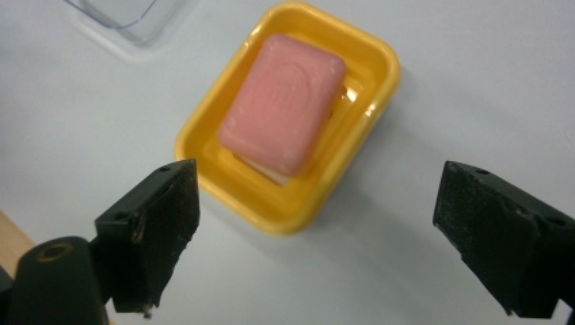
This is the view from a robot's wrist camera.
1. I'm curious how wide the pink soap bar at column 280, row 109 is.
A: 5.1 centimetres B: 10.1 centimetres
A: 5.1 centimetres
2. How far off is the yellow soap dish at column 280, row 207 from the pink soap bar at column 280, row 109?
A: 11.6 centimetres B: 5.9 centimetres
B: 5.9 centimetres
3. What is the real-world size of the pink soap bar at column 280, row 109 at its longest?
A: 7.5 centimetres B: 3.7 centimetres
A: 7.5 centimetres
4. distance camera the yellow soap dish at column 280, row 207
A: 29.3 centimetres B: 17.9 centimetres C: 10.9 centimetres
B: 17.9 centimetres
